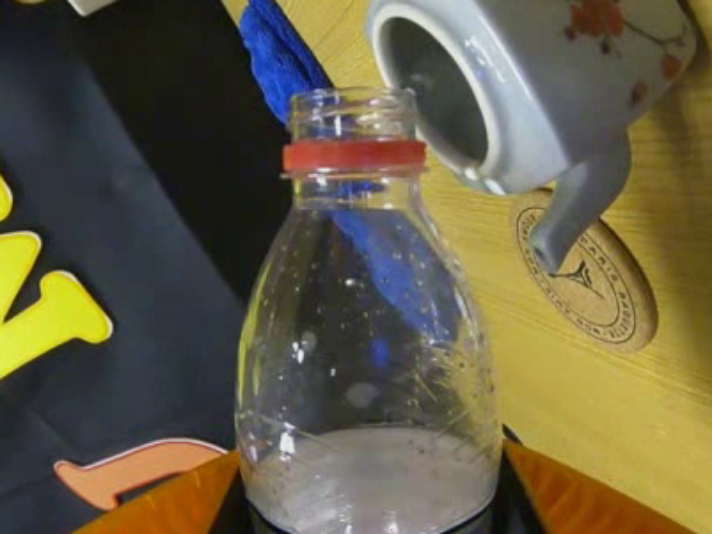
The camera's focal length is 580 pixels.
depth from camera for the surface at <260, 148>
(in centimeters)
Around 61.0 cm
Estimate how far from the lens the surface at <9, 201> is. (in centimeters)
Around 54.3 cm
For the surface at <55, 204> and the surface at <547, 75>, how much farther from the camera is the first, in centimeters?
Around 48.2 cm
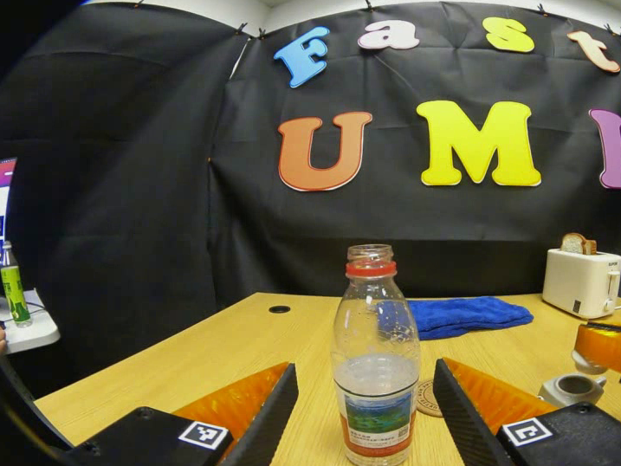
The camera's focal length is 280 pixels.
depth from camera for the surface at <287, 158>
(in centimeters)
Around 79.6 cm
Estimate how far from the lens the surface at <219, 147> is. (in centimeters)
Around 85.0 cm
For the surface at <229, 226> and the surface at <498, 433>, how much farther from the camera is the first, in centimeters?
Around 79.5 cm
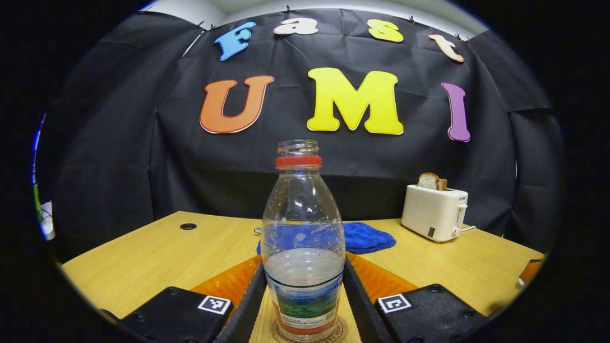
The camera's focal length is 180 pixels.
depth from camera for the surface at <355, 204>
(in centimeters)
Around 55.3 cm
Estimate how far from the lens the surface at <167, 137> is. (in centimeters)
Around 55.0 cm
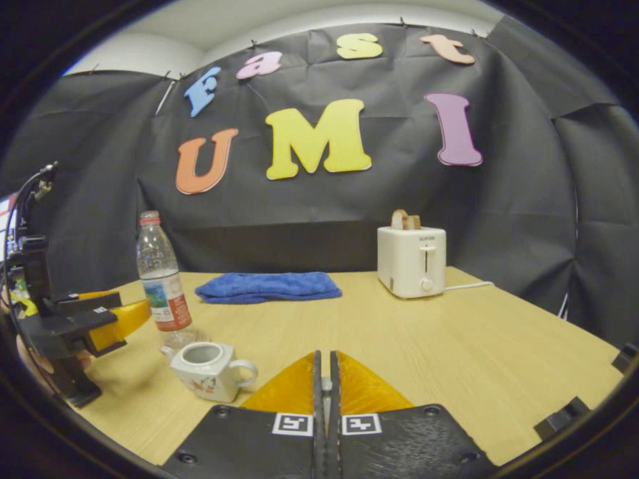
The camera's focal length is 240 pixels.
depth from camera for the surface at <454, 364>
(in centimeters)
Around 20.5 cm
Estimate how far from the lens the surface at <374, 264> is. (in centimeters)
Around 72.2 cm
